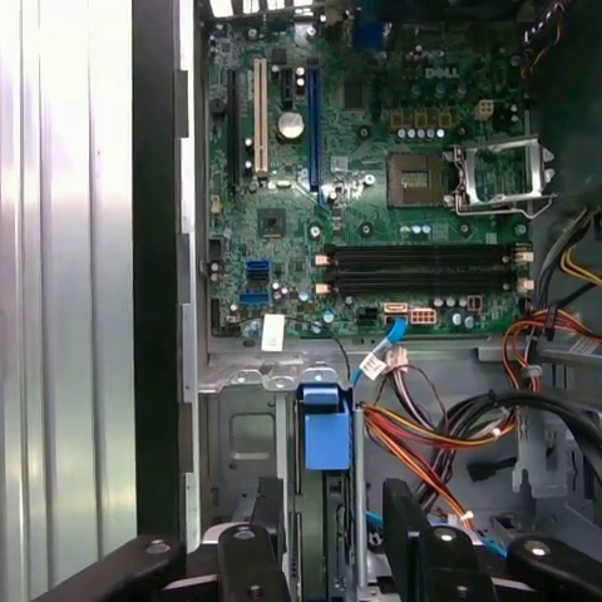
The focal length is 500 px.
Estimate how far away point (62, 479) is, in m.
0.391
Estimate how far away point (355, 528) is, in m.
0.244
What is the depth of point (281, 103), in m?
0.373
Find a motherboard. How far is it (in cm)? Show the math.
Location: (340, 235)
Edge pixels: (366, 34), (368, 332)
Span in the image = sqrt((368 - 366)**2 + (332 - 34)**2) = 298 px
Real span ~ 22.7 cm
Depth = focal length * real span / span in the image = 500 * 22.7 / 298 = 38.1 cm
